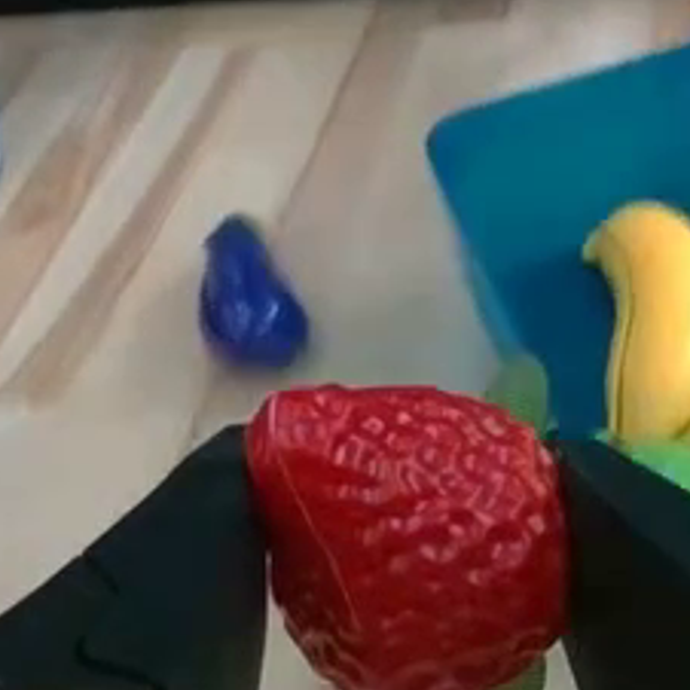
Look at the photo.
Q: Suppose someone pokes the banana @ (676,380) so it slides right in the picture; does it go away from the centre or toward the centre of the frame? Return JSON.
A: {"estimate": "away from the centre"}
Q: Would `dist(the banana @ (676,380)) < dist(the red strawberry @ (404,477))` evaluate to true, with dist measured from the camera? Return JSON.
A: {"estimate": "no"}
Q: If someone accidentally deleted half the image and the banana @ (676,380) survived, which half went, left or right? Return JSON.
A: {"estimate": "left"}
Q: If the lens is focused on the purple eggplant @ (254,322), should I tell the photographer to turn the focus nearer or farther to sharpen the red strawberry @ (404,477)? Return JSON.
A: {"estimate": "nearer"}
